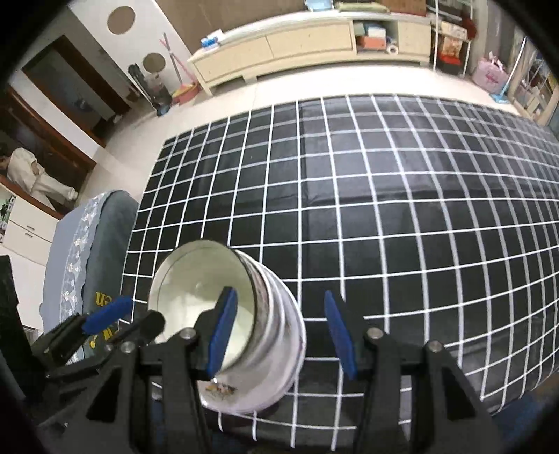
<question>For this image, determine the depth of point (306, 376).
1) 20.7cm
2) 12.0cm
3) 4.0cm
4) 6.9cm</question>
<answer>1) 20.7cm</answer>
<question>Which sits closer to the camera, point (398, 104) or point (358, 313), in this frame?
1) point (398, 104)
2) point (358, 313)</question>
<answer>2) point (358, 313)</answer>
<question>Need depth of point (458, 243) from the camera.
1) 9.8cm
2) 14.3cm
3) 6.8cm
4) 20.8cm</question>
<answer>4) 20.8cm</answer>
<question>What's the range from the camera to point (318, 156)?
1) 51.6cm
2) 31.2cm
3) 18.9cm</question>
<answer>2) 31.2cm</answer>
<question>depth from camera for point (183, 116)
1) 138.5cm
2) 246.5cm
3) 438.7cm
4) 780.9cm</question>
<answer>1) 138.5cm</answer>
<question>what depth is point (292, 81) at
1) 210.5cm
2) 114.6cm
3) 62.4cm
4) 386.8cm</question>
<answer>2) 114.6cm</answer>
<question>Give an estimate of the distance between point (358, 313) and point (183, 116).
1) 273.3cm
2) 179.0cm
3) 76.8cm
4) 117.3cm</question>
<answer>2) 179.0cm</answer>
